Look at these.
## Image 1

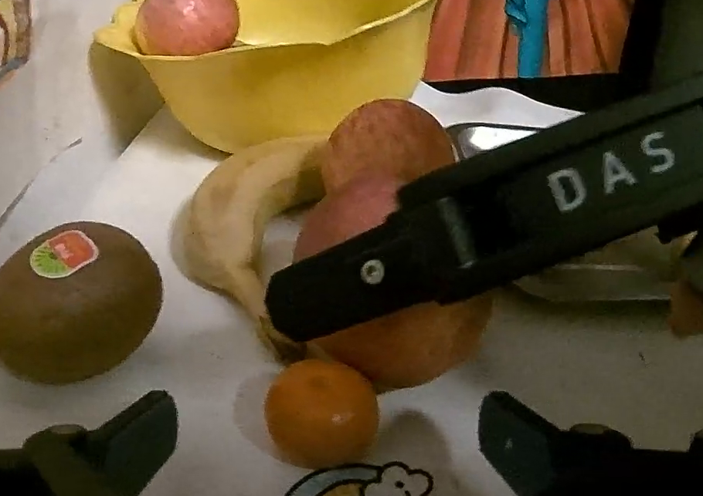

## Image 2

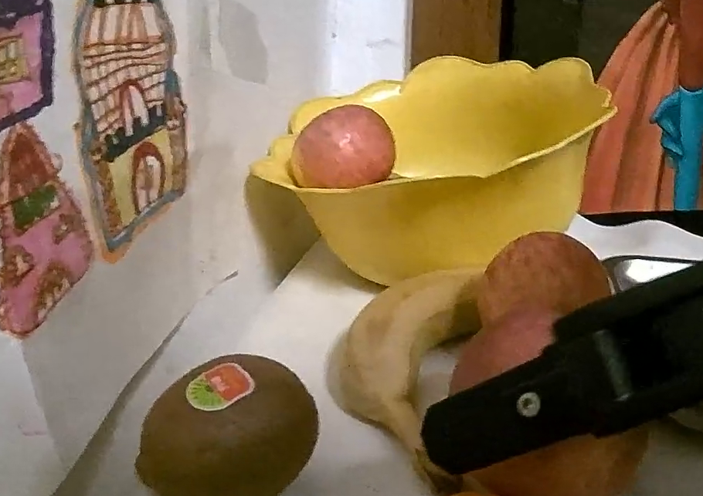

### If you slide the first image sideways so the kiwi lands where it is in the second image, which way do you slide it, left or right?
Right.

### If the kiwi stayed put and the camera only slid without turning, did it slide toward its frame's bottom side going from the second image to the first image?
Yes.

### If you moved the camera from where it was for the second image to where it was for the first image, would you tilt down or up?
Down.

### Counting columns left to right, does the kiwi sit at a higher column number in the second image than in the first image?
Yes.

